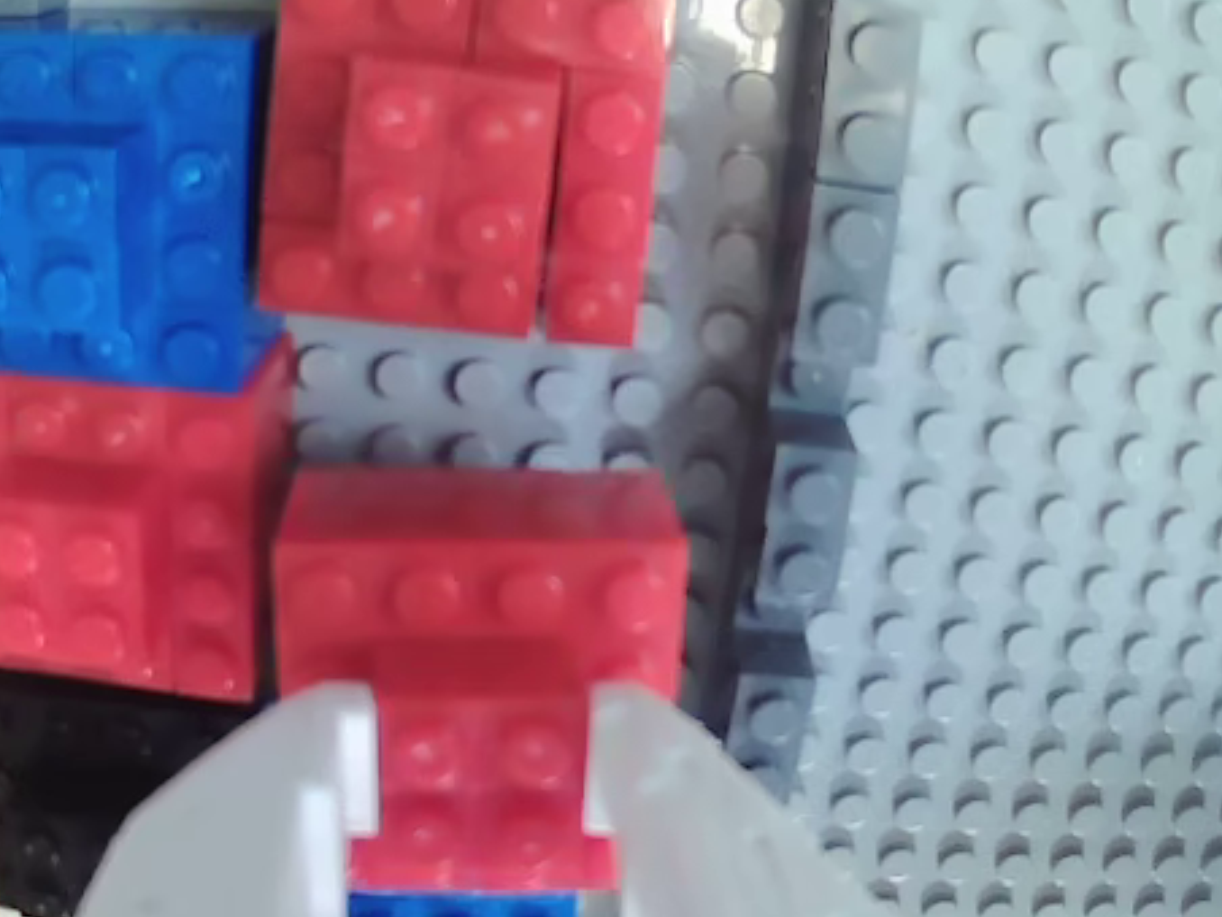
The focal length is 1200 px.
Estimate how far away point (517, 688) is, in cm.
10.5
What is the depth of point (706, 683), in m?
0.143
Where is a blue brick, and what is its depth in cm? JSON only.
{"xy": [82, 155], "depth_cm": 10.4}
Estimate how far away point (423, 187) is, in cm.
10.4
